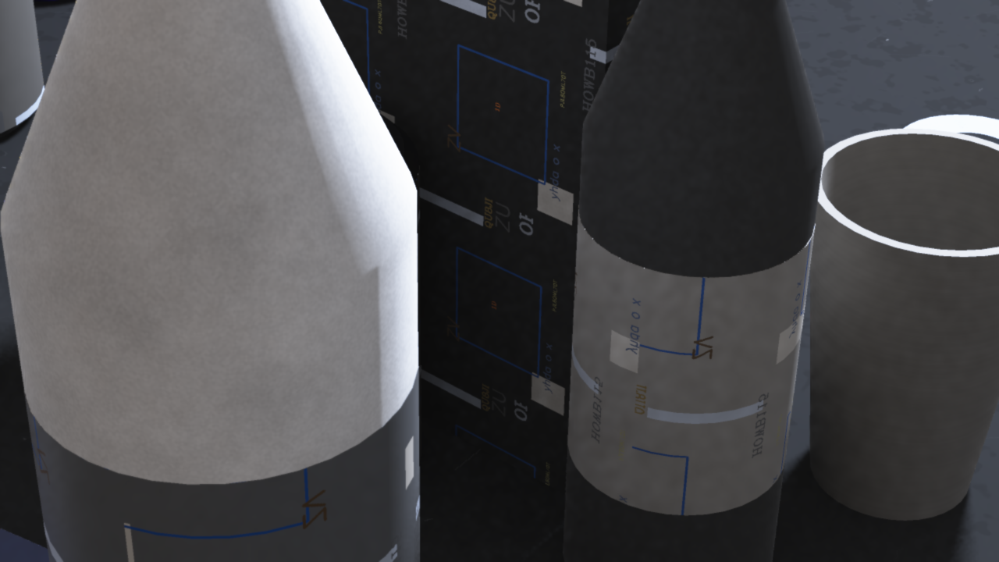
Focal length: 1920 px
[INFO] nearer to lens (the spot at pixel (396, 0) / the spot at pixel (416, 487)): The spot at pixel (416, 487).
[INFO] the spot at pixel (837, 559) compared to the spot at pixel (275, 86), nearer: The spot at pixel (275, 86).
[INFO] the cup @ (904, 319) z distance from camera: 20.5 inches.
[INFO] depth excess of the spot at pixel (447, 375) over the spot at pixel (719, 215): 5.1 inches.
[INFO] estimated depth of the spot at pixel (56, 492): 14.2 inches.
